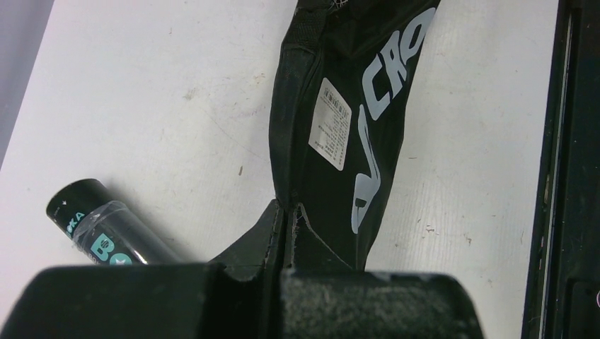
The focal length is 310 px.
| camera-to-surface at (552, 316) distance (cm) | 32.7 |
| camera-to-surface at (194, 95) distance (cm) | 41.4 |
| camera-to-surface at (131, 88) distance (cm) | 42.8 |
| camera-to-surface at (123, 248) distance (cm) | 33.1 |
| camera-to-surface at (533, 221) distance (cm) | 34.1 |
